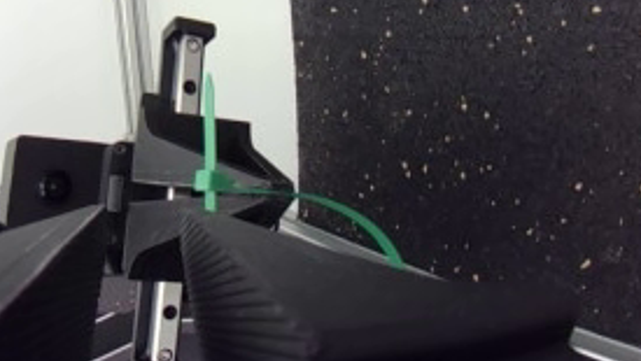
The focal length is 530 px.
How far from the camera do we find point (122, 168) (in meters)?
0.220

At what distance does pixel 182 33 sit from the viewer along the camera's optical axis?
8.91 inches

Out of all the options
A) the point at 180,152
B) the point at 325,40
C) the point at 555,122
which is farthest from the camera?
the point at 325,40

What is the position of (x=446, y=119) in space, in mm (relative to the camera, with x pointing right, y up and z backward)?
(107, 46, -436)

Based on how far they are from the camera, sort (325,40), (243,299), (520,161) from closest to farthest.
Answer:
(243,299) < (520,161) < (325,40)

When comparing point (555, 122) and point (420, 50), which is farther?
point (420, 50)

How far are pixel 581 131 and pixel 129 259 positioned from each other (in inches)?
12.38

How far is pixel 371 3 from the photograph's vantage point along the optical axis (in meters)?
0.452

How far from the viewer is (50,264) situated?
62 mm

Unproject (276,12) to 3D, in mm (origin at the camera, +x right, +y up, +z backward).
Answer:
(-45, 183, -562)

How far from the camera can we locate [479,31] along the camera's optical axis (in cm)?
38.9

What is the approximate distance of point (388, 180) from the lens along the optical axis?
1.643 ft

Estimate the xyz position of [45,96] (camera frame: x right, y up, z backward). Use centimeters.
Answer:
(-41.6, 12.2, -72.1)

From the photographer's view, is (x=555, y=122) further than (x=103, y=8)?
No

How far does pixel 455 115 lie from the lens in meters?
0.428

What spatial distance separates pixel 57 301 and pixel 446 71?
396mm

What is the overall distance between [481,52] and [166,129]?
27.9 centimetres

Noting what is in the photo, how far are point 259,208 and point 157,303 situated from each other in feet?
0.298

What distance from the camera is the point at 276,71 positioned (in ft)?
1.941

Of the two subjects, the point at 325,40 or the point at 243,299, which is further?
the point at 325,40

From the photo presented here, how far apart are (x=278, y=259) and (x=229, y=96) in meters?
0.618

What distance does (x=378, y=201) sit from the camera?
51.5cm

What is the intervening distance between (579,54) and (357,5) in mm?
212
